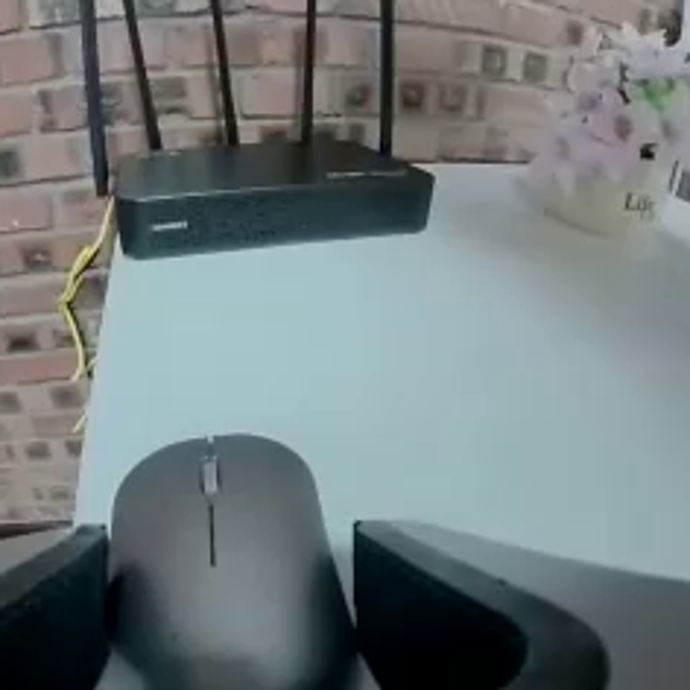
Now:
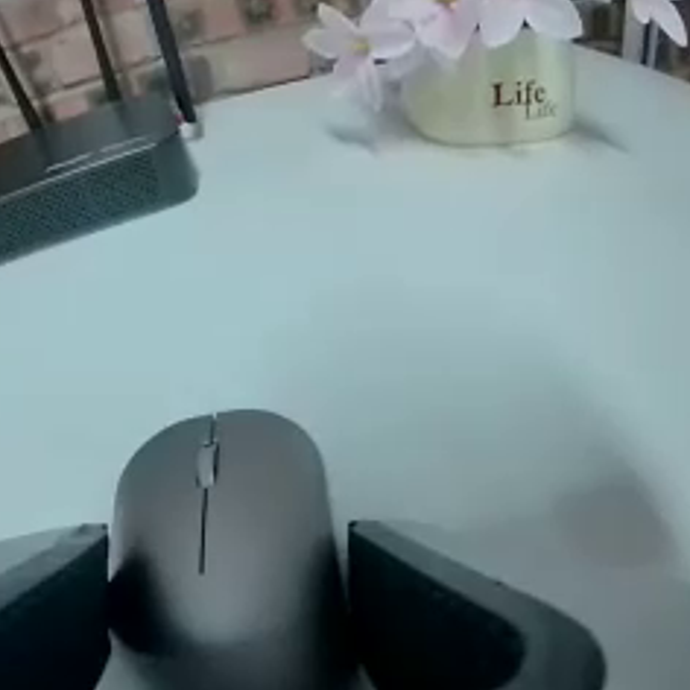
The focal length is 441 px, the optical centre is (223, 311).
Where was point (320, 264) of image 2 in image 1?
[566, 288]
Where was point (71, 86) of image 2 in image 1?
[250, 117]
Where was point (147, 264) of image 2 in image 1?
[434, 269]
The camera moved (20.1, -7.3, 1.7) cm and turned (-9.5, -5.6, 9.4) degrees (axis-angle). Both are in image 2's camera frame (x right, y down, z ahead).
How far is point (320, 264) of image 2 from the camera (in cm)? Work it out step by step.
Match in image 1: (566, 288)
Lens distortion: too large to triangulate
Depth ≈ 20.6 cm
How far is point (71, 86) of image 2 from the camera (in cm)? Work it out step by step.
Match in image 1: (250, 117)
Lens distortion: too large to triangulate
Depth ≈ 44.3 cm
